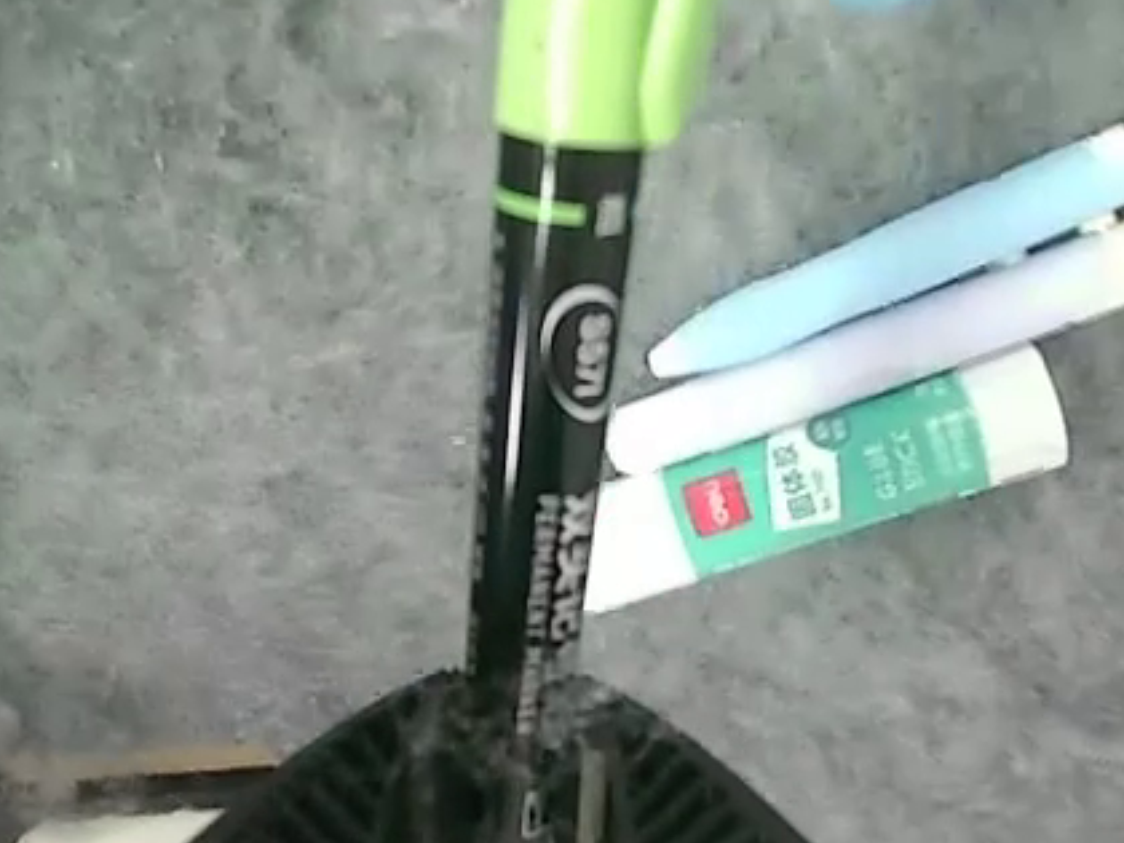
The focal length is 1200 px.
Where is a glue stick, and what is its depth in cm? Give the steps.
Pixel: (962, 432)
Endpoints: (798, 427), (833, 537)
Size in pixels = √((833 - 798)² + (537 - 427)²) = 115 px
Actual size ≈ 1.8 cm
Depth = focal length · actual size / size in pixels = 1200 · 1.8 / 115 = 18.8 cm
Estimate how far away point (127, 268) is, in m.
0.189
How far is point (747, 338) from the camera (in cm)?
18.2
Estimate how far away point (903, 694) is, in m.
0.223
